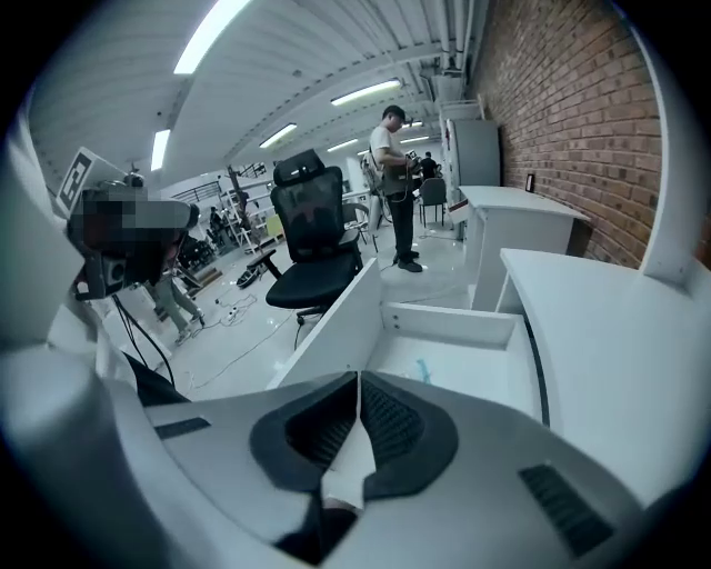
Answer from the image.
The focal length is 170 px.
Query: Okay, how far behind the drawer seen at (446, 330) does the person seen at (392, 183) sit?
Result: 1.020 metres
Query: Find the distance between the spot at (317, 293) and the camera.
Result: 0.857 metres
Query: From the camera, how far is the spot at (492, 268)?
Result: 0.733 metres
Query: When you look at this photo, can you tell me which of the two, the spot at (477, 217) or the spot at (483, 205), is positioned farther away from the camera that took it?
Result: the spot at (477, 217)
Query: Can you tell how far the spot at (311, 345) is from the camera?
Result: 0.193 metres
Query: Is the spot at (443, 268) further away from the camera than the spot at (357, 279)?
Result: yes
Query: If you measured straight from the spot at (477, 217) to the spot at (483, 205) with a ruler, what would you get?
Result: 0.331 metres
